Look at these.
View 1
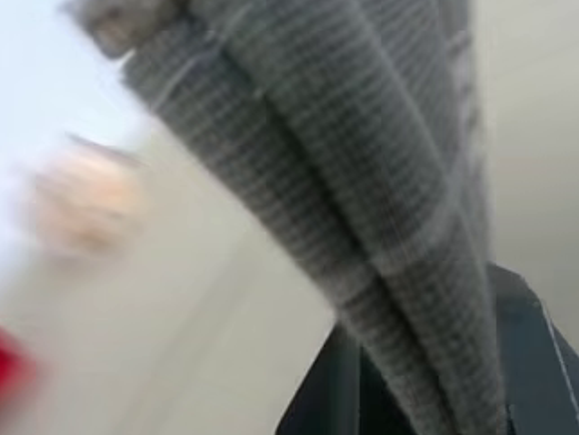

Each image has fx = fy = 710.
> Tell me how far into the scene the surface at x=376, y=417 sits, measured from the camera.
Roughly 6.2 cm
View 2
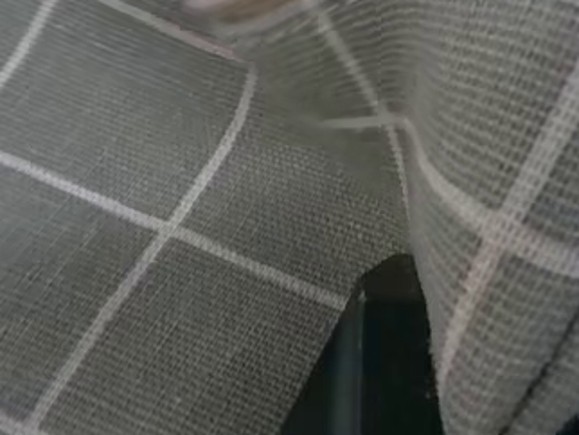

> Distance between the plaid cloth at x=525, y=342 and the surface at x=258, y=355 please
Roughly 4.4 cm
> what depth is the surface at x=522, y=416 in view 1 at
Roughly 5.9 cm
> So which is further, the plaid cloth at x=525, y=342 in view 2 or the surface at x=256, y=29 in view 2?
The surface at x=256, y=29 in view 2
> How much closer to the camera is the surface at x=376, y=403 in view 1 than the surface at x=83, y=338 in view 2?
3.0 cm
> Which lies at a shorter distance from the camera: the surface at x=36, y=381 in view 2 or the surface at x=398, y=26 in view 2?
The surface at x=398, y=26 in view 2
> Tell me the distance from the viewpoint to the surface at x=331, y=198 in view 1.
Roughly 5.8 cm
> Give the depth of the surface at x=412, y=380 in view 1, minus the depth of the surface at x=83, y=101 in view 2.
-5.0 cm
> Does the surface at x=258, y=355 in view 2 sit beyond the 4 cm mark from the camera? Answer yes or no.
Yes
